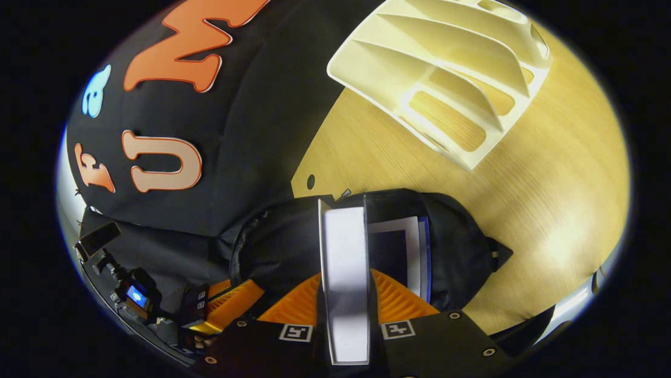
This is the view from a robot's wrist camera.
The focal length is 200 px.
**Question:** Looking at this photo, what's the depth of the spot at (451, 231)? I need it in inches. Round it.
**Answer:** approx. 9 in

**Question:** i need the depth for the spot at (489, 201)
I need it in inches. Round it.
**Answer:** approx. 8 in

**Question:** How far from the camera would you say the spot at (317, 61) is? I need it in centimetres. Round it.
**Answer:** approx. 43 cm

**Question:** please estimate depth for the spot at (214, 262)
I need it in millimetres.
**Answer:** approx. 759 mm

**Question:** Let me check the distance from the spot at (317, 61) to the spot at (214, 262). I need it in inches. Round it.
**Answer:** approx. 41 in

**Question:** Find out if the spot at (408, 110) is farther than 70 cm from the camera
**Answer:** no

